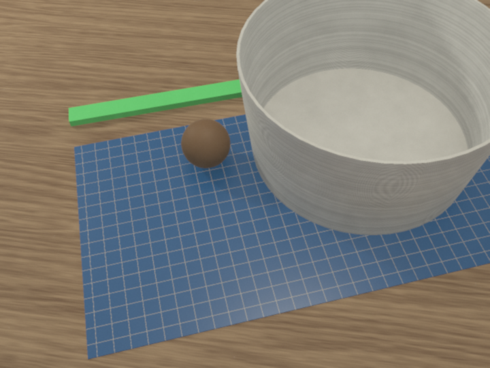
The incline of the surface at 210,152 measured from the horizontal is 63°.
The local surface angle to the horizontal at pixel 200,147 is 50°.
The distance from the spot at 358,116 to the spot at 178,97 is 208 millimeters.
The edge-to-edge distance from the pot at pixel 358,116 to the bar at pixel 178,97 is 20 millimeters.
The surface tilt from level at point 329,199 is 84°.
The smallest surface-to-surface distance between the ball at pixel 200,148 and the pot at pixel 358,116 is 21 millimeters.
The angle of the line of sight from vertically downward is 36°.
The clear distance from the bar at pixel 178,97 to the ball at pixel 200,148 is 61 millimeters.
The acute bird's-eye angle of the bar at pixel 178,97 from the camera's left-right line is 12°.
